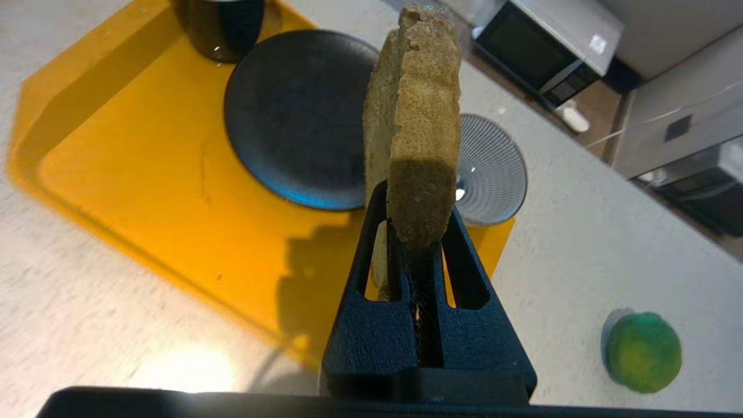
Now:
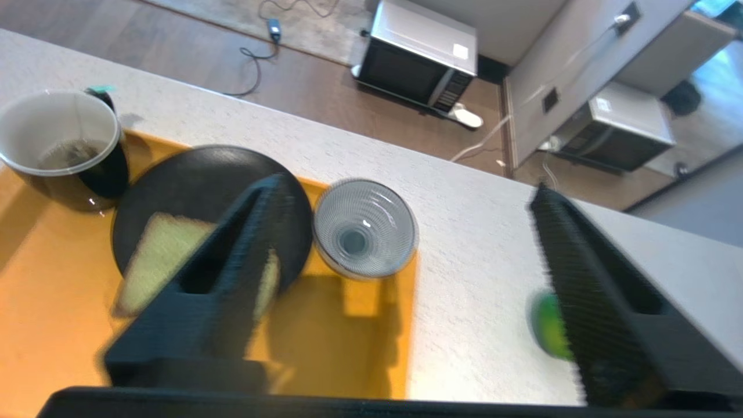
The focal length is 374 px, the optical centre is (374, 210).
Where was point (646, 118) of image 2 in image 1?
out of view
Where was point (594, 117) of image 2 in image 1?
[720, 164]
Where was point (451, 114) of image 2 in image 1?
[560, 109]
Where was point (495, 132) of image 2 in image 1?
[597, 144]
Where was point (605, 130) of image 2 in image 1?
[725, 182]
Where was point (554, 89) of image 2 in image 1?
[688, 117]
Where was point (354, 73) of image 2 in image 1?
[474, 34]
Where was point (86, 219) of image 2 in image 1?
[206, 65]
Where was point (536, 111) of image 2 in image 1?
[655, 135]
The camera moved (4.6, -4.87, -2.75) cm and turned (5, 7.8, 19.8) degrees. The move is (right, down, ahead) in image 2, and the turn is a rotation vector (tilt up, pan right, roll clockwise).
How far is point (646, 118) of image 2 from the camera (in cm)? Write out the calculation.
Match in image 1: out of view, so can't triangulate
Depth ≈ 187.9 cm
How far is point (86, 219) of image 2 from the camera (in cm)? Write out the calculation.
Match in image 1: (206, 65)
Lens distortion: small
Corrected for the turn = (206, 65) rotated by (-5, -7.8, -19.8) degrees = (109, 168)
Shift in y = 168 − 219 = -51 px
Pixels from centre = 168 − 210 = -42 px
Depth = (focal length × move down − pixels from centre × move ahead) / shift = (374 × (-4.87) − (-42) × (-2.75)) / (-51) = (-1821.38 − 115.5) / (-51) = -1936.88 / (-51) = 38.0 cm
